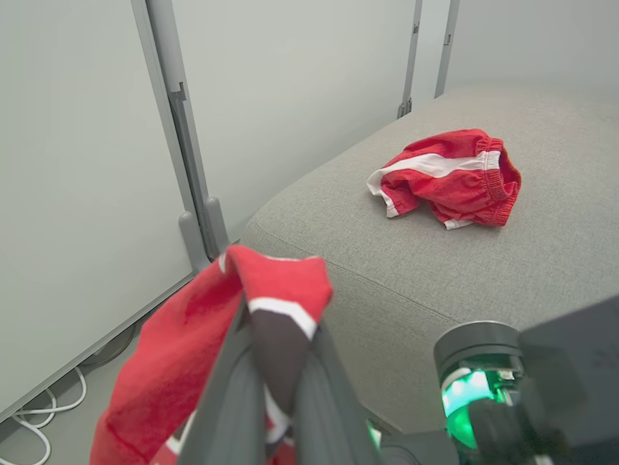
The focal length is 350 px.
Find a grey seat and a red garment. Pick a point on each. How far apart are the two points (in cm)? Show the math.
Grey seat: at (427, 278), depth ≈ 42.0 cm
Red garment: at (452, 169), depth ≈ 45.4 cm
Gap across the image ≈ 14.6 cm
Depth gap = 45.4 - 42.0 = 3.4 cm
Straight-line distance = √(gap across the image² + depth gap²) = √(14.6² + 3.4²) = 15.0 cm
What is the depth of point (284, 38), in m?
0.831
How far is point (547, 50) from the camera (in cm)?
108.2
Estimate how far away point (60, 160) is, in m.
0.557
